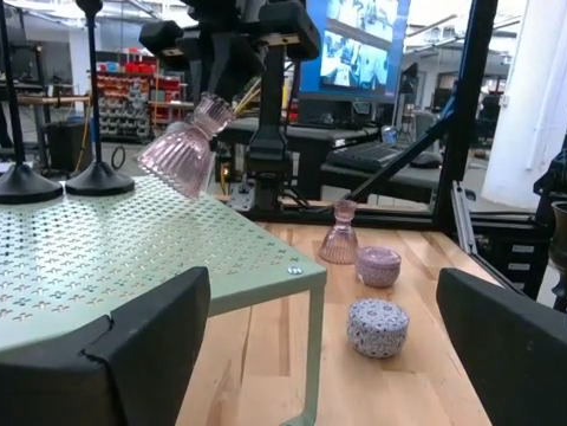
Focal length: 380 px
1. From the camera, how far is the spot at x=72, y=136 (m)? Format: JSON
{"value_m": 3.328}
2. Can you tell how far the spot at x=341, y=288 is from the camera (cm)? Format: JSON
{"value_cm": 50.8}
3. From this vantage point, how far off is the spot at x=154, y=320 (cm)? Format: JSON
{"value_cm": 7.4}
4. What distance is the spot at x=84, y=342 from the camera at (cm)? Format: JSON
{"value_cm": 6.4}
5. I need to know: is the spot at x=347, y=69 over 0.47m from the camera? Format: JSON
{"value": true}
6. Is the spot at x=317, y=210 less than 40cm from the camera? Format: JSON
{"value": false}
